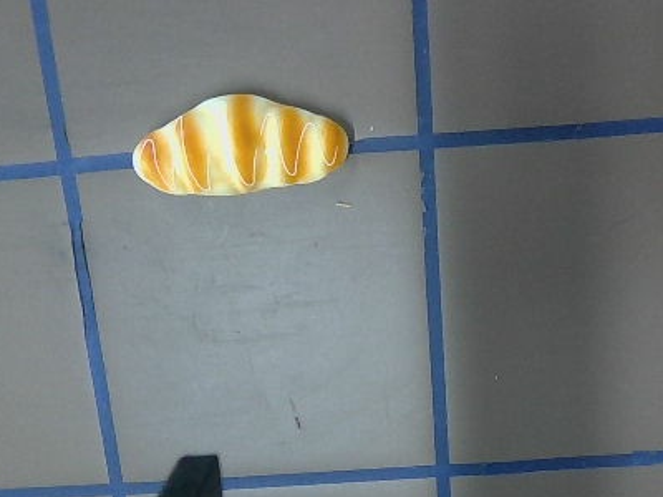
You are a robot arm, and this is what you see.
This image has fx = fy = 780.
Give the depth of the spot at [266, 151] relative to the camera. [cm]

48.5cm

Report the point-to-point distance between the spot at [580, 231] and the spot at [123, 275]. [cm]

30.9cm

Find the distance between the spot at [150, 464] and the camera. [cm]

57.0cm

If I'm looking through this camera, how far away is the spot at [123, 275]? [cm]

54.0cm

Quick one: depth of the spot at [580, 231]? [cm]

50.3cm

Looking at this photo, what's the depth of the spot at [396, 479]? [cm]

55.4cm

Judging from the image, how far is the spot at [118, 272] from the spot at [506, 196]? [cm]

26.6cm

